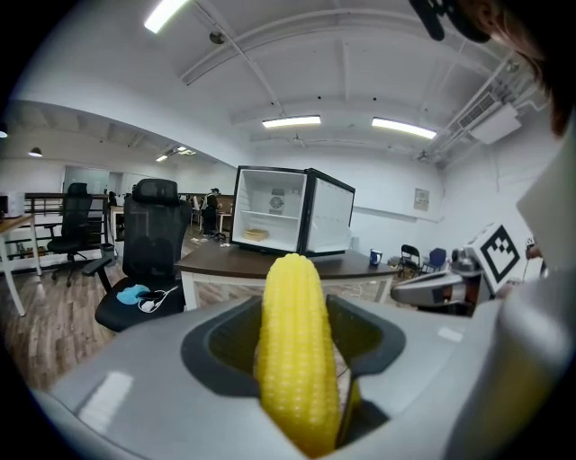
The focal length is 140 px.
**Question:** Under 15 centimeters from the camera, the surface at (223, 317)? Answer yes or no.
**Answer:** Yes

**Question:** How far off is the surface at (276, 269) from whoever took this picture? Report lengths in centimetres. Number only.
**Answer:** 12.1

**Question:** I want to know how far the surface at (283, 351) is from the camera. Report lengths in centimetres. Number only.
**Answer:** 8.0

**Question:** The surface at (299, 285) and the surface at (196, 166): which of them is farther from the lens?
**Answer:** surface at (196, 166)

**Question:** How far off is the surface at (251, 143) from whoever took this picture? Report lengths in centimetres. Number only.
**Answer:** 407.6

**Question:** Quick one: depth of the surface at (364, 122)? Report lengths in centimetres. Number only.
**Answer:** 243.4

